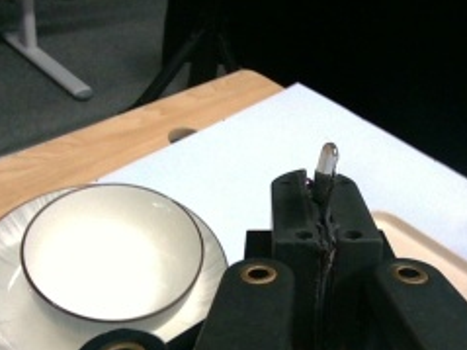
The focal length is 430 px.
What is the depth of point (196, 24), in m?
1.545
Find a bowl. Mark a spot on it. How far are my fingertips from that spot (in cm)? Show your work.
Where the fingertips would meet: at (305, 222), depth ~ 11.4 cm
Bowl: at (112, 243), depth ~ 31.4 cm
Ahead = object depth - fingertip depth = 31.4 - 11.4 = 20.0 cm
Right of the fingertips ~ -12.6 cm
Down from the fingertips ~ 2.9 cm
Total distance = sqrt(ahead**2 + right**2 + down**2) = sqrt(20.0**2 + (-12.6)**2 + 2.9**2) = 23.8 cm
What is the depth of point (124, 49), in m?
1.932
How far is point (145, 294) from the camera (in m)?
0.299
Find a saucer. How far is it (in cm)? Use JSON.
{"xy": [26, 335], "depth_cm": 27.8}
